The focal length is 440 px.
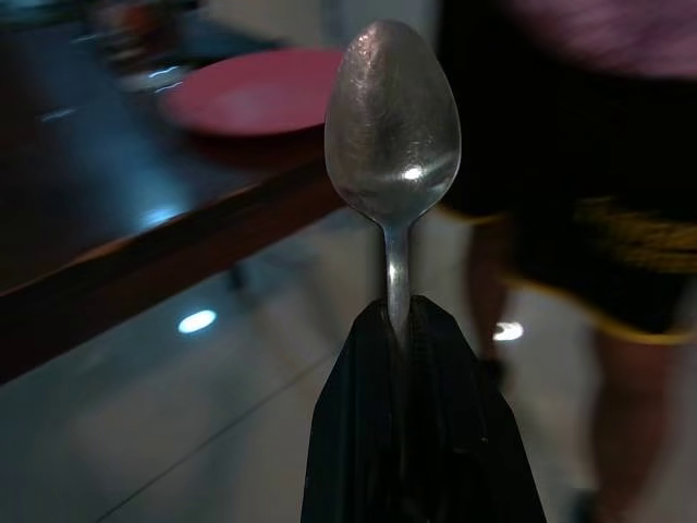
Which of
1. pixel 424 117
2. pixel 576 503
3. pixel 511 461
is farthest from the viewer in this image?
pixel 576 503

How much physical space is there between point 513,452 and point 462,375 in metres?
0.01

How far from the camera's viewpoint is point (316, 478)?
0.07 metres

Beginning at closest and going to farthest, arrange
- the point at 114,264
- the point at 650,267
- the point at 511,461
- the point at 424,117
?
the point at 511,461, the point at 424,117, the point at 114,264, the point at 650,267

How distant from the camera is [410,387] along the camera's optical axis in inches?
3.21

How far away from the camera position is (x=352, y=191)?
4.89 inches

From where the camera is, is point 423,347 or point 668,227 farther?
point 668,227

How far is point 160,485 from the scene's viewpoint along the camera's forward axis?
856 mm

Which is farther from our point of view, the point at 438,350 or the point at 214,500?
the point at 214,500

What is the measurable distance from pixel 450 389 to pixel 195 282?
12.04 inches

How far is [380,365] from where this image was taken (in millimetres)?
78

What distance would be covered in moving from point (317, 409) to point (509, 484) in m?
0.03

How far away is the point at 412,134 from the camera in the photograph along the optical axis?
0.12m

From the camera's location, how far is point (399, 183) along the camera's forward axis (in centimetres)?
11.7

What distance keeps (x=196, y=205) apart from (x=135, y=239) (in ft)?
0.16

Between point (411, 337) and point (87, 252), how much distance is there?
278 millimetres

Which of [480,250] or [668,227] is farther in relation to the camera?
[480,250]

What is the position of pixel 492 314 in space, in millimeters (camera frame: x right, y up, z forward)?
(297, -118, 897)

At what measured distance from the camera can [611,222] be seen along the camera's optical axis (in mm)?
444

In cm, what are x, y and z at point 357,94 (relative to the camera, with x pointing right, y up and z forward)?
(0.3, 4.4, 12.1)

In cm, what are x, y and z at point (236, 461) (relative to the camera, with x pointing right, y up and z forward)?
(-21.5, -40.2, 86.7)

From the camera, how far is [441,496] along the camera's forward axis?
65mm

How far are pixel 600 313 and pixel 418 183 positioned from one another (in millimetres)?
494
